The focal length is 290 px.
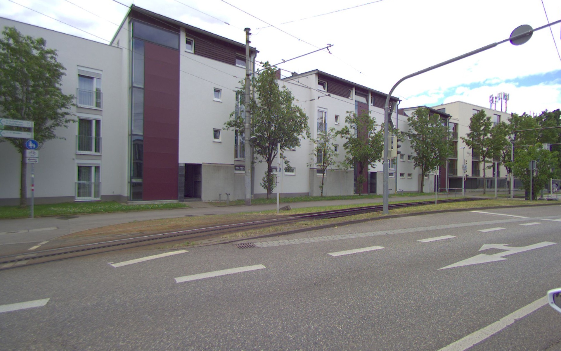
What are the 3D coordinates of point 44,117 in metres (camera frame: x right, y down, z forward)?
(-11.19, -2.73, 13.54)

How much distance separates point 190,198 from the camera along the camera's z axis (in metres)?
18.9

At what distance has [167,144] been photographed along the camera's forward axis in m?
18.1

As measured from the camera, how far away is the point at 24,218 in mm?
11680

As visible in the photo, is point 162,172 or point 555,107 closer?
point 162,172

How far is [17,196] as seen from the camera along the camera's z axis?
51.2ft

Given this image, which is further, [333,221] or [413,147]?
[413,147]

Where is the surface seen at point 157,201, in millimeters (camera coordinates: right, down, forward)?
(-7695, 1390, 17643)

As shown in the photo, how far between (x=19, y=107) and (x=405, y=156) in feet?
122

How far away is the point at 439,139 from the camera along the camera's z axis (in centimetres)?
3314

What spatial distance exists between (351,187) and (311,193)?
5632 mm

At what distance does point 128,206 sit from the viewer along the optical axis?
14.8 m

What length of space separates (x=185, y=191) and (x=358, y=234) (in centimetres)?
1685

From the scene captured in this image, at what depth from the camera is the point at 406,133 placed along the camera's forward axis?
3570 cm

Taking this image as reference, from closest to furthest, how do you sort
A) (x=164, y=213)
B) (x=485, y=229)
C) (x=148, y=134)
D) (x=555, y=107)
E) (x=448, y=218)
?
(x=485, y=229) → (x=448, y=218) → (x=164, y=213) → (x=148, y=134) → (x=555, y=107)

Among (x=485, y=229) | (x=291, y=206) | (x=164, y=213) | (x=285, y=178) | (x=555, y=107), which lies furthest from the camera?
(x=555, y=107)

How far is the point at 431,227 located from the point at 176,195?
48.6 feet

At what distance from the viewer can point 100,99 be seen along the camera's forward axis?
18.0 m

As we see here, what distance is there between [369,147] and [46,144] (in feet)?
77.2

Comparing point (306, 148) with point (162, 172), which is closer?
point (162, 172)

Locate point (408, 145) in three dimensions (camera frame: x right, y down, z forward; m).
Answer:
(16.45, -4.00, 37.61)

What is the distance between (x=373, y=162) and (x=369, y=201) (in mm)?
7290

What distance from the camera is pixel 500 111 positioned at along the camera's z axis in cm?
5153
